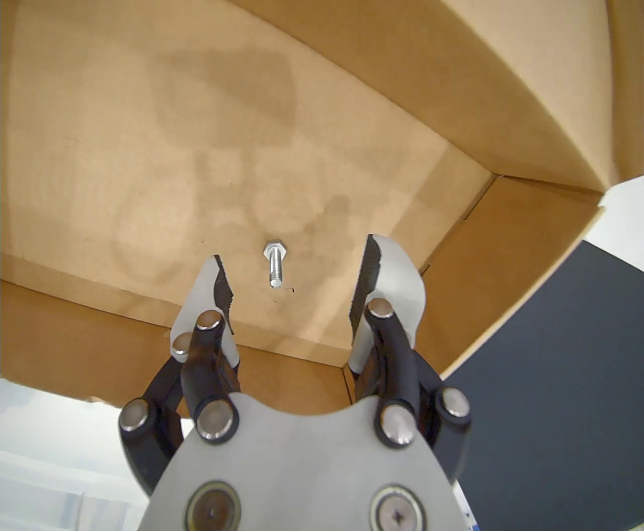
Quick one: pixel column 422, row 69 or pixel column 421, row 189, which is farther out from the camera?
pixel column 421, row 189
What's the depth to pixel column 257, row 29?
10.7 cm
How far into the scene is the bolt seen at column 275, row 264, counting from the camera?
15.2 cm
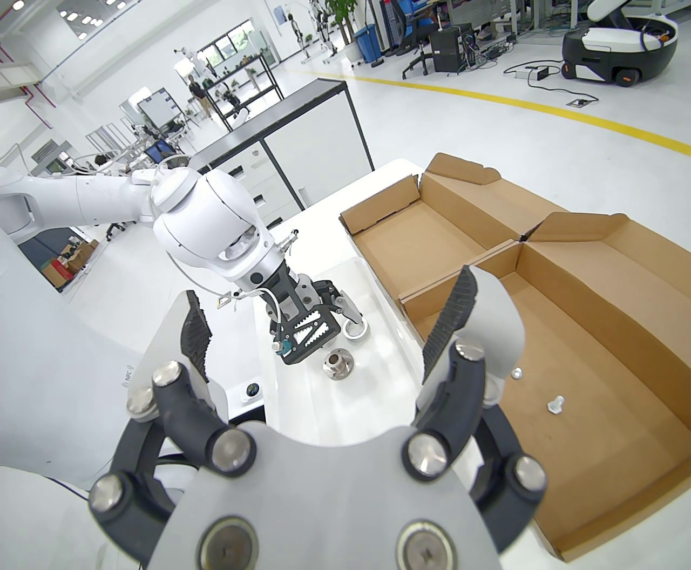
Quick one: pixel column 250, row 221 or the white panel seen at column 81, row 346, which is farther out from the camera?
the white panel seen at column 81, row 346
What's the depth to the table seen at column 386, row 175?
80.7 cm
How far into the scene is the distant display board seen at column 155, row 107, counting from the camera?
430.3 cm
